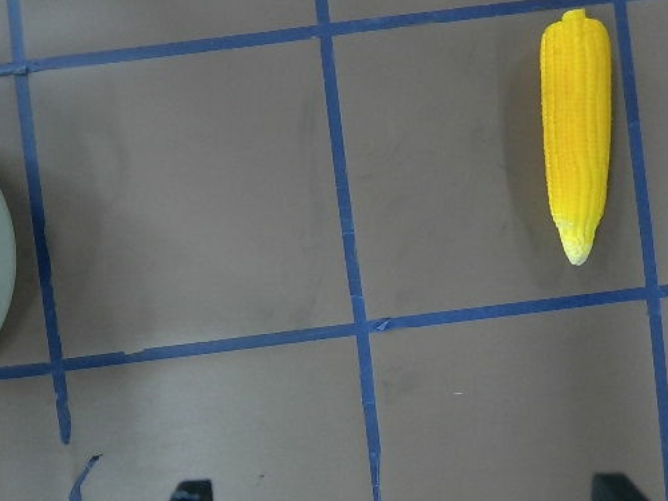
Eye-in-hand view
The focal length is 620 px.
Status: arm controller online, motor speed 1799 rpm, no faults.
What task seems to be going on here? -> Picking up or placing the corn
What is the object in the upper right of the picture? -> A yellow ear of corn
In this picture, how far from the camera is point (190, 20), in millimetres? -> 495 mm
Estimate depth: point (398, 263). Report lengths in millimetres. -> 493 mm
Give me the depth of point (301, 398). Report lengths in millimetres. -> 495 mm
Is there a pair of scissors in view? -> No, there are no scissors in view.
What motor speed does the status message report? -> 1799 rpm
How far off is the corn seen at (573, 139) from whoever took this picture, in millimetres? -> 449 mm
